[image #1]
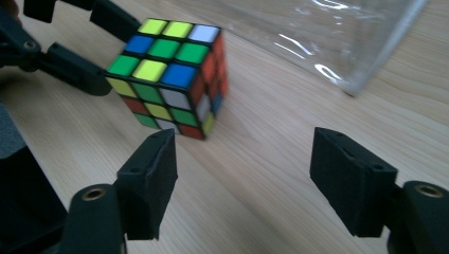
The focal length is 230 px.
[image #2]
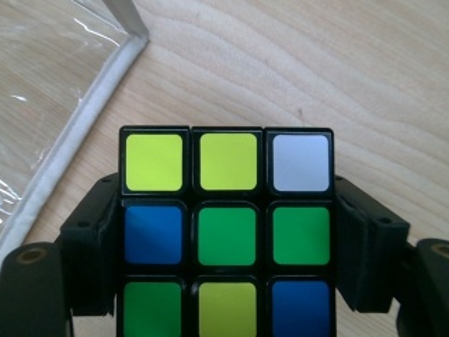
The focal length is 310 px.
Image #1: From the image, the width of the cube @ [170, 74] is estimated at 3.2 in.
